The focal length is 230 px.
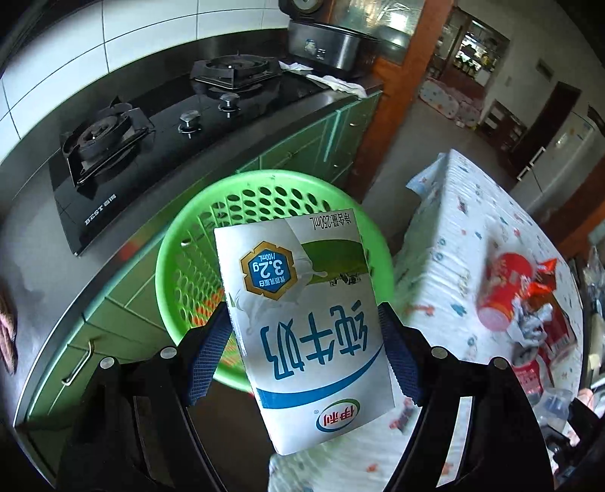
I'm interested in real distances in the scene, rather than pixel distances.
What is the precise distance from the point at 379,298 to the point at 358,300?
16.0cm

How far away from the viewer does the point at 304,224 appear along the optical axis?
0.323 ft

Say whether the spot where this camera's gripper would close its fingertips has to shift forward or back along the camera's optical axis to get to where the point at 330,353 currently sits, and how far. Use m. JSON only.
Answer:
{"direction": "back", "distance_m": 0.040}

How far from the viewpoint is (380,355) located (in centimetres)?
9.6

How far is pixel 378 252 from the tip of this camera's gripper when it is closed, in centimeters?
16.9

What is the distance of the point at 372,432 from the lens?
0.576ft

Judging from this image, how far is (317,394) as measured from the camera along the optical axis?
0.084 m

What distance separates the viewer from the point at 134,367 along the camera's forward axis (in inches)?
2.40

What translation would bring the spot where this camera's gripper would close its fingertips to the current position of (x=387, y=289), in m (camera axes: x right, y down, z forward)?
(0.092, 0.015, 0.114)

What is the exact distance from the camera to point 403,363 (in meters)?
0.078

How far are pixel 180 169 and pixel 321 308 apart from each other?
0.348m

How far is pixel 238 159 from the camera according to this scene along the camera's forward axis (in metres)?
0.374

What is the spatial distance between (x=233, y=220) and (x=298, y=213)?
0.100m

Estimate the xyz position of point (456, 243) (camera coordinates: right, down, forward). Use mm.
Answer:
(247, -1, 322)

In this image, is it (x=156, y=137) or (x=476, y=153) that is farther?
(x=476, y=153)

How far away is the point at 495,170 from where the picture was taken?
7.554ft

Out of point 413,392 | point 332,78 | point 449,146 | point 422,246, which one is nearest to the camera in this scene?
point 413,392

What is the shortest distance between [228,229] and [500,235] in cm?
52.0

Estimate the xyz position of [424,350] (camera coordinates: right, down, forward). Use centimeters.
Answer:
(4.5, 4.0, 7.3)

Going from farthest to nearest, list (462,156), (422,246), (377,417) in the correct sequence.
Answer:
(462,156) → (422,246) → (377,417)

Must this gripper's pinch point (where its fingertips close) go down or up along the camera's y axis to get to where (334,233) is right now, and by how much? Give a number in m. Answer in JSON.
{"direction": "up", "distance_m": 0.040}

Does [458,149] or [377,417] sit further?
[458,149]

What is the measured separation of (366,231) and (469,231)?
223 mm

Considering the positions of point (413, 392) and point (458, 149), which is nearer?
point (413, 392)

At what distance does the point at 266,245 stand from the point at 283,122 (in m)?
0.432

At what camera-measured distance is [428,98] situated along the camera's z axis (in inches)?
109.30

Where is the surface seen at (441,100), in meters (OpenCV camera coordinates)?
(2.111, -2.232, 2.647)
